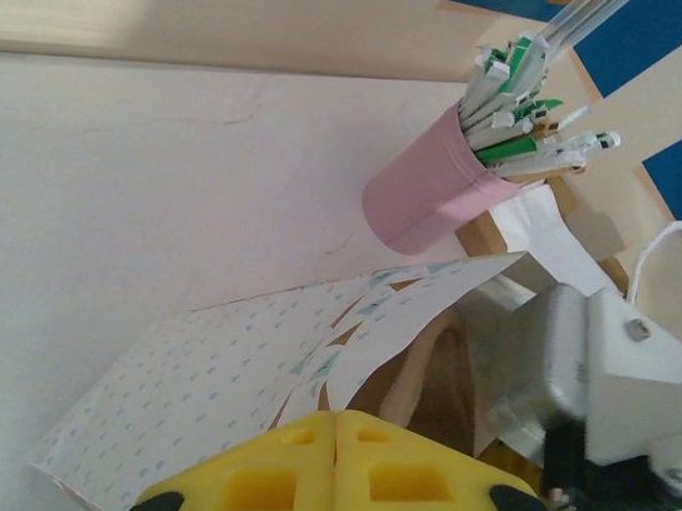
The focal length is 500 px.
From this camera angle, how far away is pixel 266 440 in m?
0.078

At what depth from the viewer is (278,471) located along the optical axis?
0.233ft

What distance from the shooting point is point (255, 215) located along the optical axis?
1.574 feet

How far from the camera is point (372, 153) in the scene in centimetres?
61.0

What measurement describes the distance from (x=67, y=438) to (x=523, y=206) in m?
0.593

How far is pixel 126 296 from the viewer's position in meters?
0.384

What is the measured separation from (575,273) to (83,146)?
622mm

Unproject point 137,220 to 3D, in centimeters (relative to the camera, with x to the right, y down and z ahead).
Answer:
(-17.3, -3.0, 41.4)

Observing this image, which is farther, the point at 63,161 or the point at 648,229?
the point at 648,229

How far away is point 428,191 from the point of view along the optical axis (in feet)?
1.594

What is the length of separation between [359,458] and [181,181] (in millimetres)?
421

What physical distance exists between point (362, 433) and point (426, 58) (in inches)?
28.10

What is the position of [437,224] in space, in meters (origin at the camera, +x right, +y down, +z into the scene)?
(0.100, -0.033, 0.514)

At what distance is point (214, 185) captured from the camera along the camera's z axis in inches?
18.48

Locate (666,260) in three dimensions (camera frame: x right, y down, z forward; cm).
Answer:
(46.7, 0.7, 71.5)

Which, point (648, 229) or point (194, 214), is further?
point (648, 229)

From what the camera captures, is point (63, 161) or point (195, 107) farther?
point (195, 107)

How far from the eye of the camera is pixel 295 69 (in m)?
0.617

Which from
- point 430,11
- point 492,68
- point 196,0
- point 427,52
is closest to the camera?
point 492,68

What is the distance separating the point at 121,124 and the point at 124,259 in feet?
0.439

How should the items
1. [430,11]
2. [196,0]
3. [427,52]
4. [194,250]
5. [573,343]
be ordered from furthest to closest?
[427,52]
[430,11]
[196,0]
[194,250]
[573,343]

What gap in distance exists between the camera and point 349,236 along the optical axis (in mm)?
534
